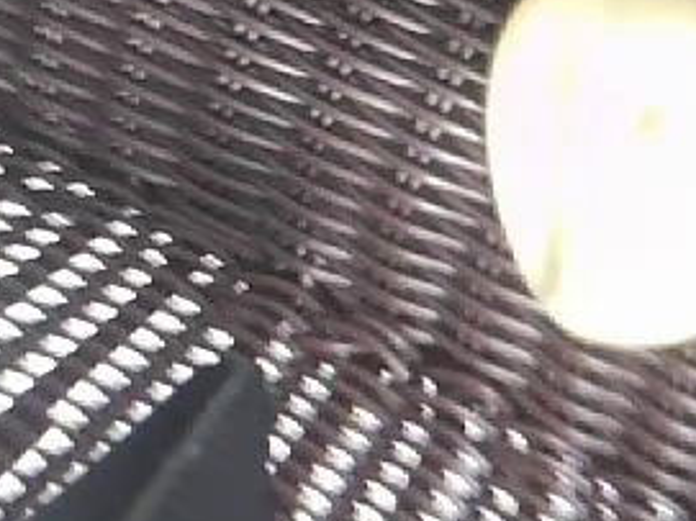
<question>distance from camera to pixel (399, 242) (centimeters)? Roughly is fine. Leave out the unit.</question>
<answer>29</answer>
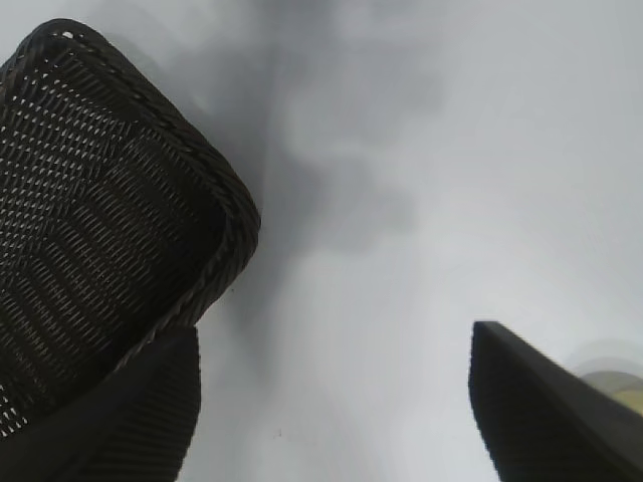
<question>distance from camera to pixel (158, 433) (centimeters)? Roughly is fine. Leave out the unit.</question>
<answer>10</answer>
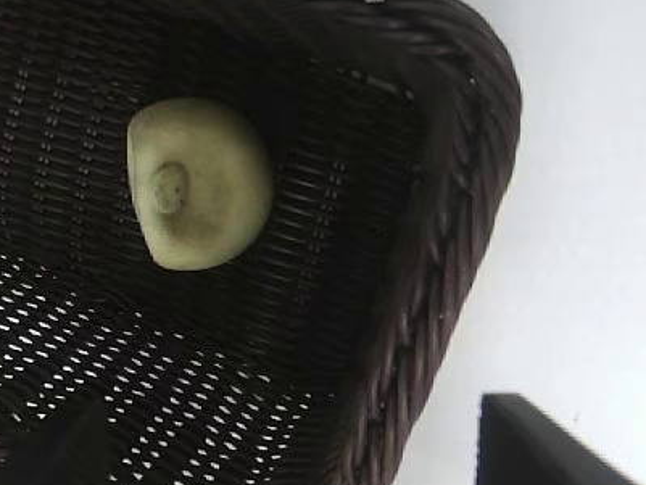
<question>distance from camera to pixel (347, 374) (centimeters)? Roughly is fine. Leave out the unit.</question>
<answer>33</answer>
